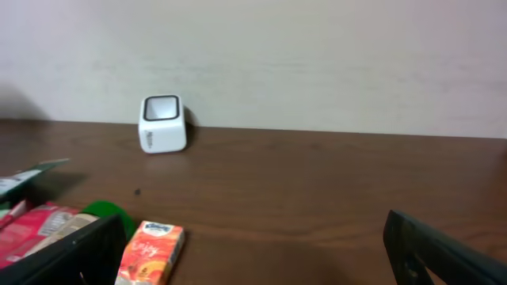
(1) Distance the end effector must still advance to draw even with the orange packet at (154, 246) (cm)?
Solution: 13.2 cm
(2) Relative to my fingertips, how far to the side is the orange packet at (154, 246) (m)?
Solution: left 0.106 m
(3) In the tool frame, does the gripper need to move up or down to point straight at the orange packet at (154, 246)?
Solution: down
